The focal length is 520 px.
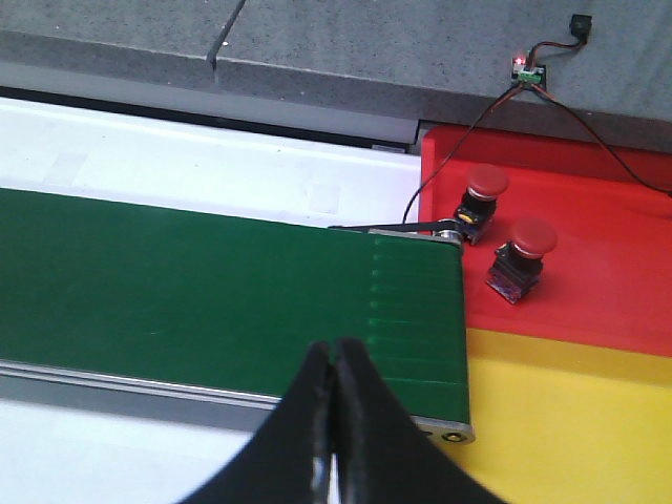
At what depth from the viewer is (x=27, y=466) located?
1.212 ft

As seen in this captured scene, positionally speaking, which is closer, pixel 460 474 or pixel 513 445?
pixel 460 474

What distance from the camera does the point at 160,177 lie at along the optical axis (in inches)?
21.72

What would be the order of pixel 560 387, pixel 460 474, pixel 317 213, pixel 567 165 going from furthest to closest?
1. pixel 567 165
2. pixel 317 213
3. pixel 560 387
4. pixel 460 474

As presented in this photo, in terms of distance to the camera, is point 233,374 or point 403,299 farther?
point 403,299

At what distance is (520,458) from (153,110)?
0.519m

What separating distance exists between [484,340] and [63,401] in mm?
335

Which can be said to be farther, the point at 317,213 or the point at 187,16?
the point at 187,16

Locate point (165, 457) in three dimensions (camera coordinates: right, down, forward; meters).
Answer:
(-0.121, 0.158, 0.378)

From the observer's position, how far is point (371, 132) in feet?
1.937

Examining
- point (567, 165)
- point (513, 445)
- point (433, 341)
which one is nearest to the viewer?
point (433, 341)

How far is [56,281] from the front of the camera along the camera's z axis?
1.258 ft

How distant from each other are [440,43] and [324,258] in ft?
1.011

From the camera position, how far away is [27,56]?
22.00 inches

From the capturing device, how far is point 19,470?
36.7 centimetres

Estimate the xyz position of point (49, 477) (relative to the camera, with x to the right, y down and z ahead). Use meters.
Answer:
(-0.198, 0.167, 0.366)

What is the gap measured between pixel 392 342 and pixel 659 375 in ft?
0.759

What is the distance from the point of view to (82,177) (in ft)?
1.792

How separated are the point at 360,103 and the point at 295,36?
10.6cm

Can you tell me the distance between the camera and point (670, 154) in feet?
1.772

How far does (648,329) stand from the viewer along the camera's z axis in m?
0.460

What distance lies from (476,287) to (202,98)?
359 mm

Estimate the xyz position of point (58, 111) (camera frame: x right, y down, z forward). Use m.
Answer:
(-0.320, -0.149, 0.609)
